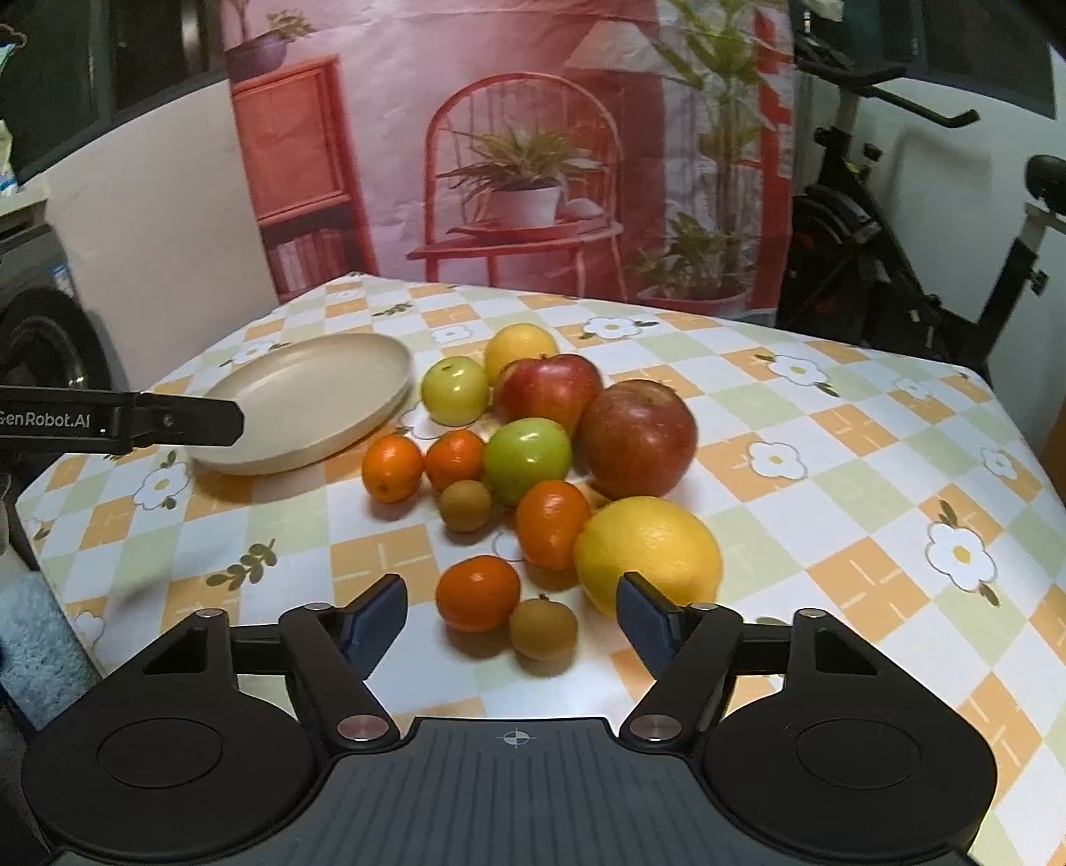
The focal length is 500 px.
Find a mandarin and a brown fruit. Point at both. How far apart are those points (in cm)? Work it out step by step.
Mandarin: pixel (478, 593), depth ≈ 19.5 cm
Brown fruit: pixel (543, 628), depth ≈ 18.6 cm
Offset in the image plane ≈ 2.8 cm
Depth offset = 19.5 − 18.6 = 0.9 cm
Straight-line distance = √(offset in the image plane² + depth offset²) = √(2.8² + 0.9²) = 2.9 cm
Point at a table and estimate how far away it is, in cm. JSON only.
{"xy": [867, 467], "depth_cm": 26.5}
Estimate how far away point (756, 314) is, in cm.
119.1
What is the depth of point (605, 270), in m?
1.029
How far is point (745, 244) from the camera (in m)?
1.055
